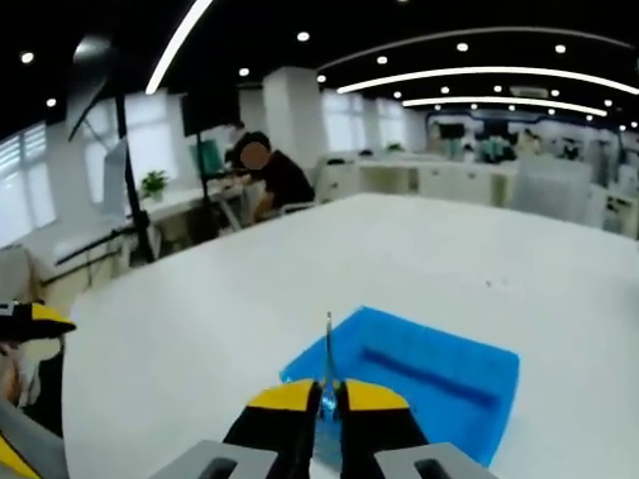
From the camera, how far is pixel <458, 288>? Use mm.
374 mm
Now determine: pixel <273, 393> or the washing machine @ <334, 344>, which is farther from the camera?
not in view
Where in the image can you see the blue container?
<437, 375>
